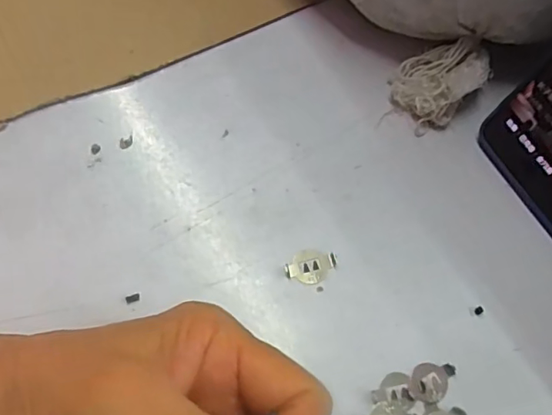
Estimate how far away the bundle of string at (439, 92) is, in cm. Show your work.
Edge pixels: (403, 110), (486, 50)
Real size ≈ 5.1 cm
Apparent size = √((486 − 403)² + (110 − 50)²) = 102 px
Focal length ≈ 540 px
Distance = focal length × real size ÷ apparent size = 540 × 5.1 ÷ 102 = 27.0 cm
